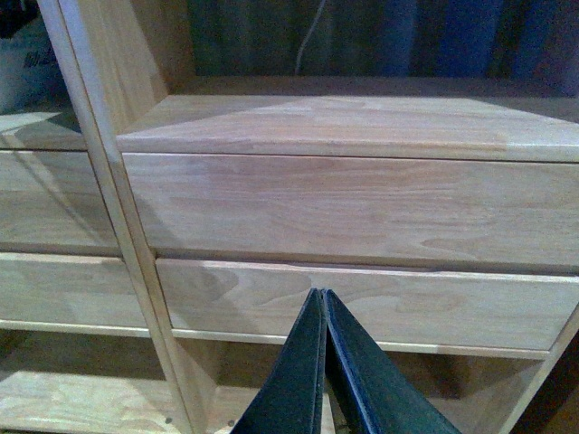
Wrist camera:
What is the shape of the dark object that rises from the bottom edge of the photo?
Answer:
Triangular, tapering to a point
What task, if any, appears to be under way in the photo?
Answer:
No specific task is evident, although the gripper is facing a wooden shelving or drawer unit.
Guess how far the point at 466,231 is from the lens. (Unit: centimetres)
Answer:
42.3 centimetres from the camera.
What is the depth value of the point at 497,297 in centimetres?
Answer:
Roughly 48.1 centimetres from the viewpoint.
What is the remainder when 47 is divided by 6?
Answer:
The remainder is 5.
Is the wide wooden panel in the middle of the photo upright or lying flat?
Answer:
Upright
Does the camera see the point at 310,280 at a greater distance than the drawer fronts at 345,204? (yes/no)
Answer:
Yes.
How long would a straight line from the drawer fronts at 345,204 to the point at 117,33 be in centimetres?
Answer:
Looks like 31.3 centimetres.
